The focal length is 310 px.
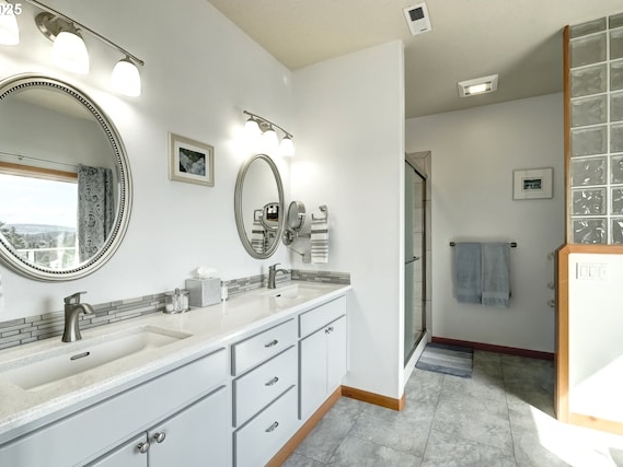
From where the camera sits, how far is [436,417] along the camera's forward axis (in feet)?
6.92

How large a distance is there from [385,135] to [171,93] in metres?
1.38

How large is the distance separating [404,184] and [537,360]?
233 cm

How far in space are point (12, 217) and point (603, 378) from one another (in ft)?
10.3

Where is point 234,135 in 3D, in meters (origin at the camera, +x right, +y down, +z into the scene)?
(-0.49, -0.64, 2.05)

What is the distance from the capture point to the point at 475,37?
2.11 metres

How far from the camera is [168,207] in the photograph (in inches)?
64.2

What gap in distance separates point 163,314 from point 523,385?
110 inches

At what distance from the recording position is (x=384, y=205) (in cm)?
223

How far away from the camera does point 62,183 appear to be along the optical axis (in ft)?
4.16

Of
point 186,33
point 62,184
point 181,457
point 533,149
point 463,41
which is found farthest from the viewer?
point 533,149

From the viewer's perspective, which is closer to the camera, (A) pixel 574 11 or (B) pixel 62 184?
(B) pixel 62 184

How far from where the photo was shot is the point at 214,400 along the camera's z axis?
1214mm

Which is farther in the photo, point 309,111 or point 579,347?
point 309,111

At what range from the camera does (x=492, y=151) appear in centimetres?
324

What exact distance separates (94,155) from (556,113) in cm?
378

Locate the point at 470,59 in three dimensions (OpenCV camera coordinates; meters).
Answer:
(1.23, -1.35, 2.38)

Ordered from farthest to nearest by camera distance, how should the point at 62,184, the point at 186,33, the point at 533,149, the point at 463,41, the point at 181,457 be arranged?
the point at 533,149
the point at 463,41
the point at 186,33
the point at 62,184
the point at 181,457

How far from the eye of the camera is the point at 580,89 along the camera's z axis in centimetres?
195

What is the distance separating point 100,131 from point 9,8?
44 centimetres

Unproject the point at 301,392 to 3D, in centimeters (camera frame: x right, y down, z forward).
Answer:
(-5, 90, 177)

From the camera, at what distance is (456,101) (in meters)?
3.14

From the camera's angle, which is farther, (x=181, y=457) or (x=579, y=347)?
(x=579, y=347)
